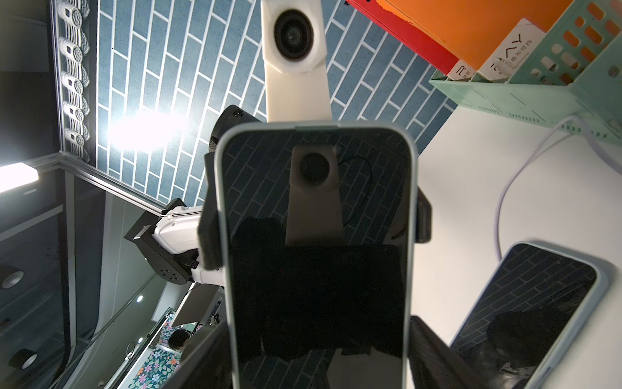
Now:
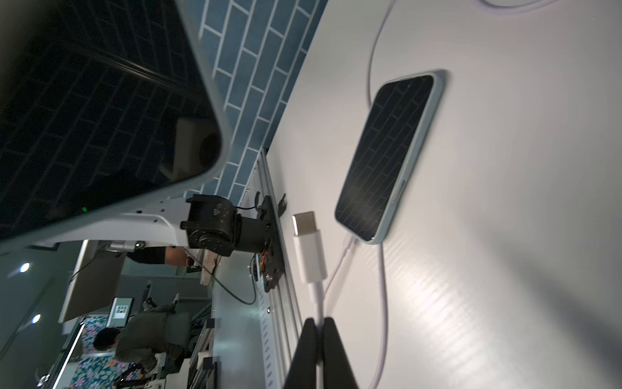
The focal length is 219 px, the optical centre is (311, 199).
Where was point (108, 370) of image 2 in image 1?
[168, 367]
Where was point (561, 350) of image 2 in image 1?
out of view
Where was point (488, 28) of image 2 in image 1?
out of view
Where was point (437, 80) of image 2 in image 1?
[601, 275]
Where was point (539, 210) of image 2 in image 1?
out of view
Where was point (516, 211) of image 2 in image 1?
out of view
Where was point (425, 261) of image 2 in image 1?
out of view
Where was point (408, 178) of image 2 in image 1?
[554, 365]
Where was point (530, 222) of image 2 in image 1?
out of view
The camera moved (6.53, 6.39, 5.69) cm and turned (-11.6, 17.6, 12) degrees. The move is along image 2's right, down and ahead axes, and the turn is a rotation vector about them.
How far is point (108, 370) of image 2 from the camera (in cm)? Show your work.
Match in image 1: (168, 367)
Lens distortion: small, but non-square pixels can throw off triangulation
Depth by eye ≈ 200.7 cm
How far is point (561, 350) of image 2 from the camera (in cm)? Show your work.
Match in image 1: out of view, so can't triangulate
Depth by eye ≈ 10.0 cm
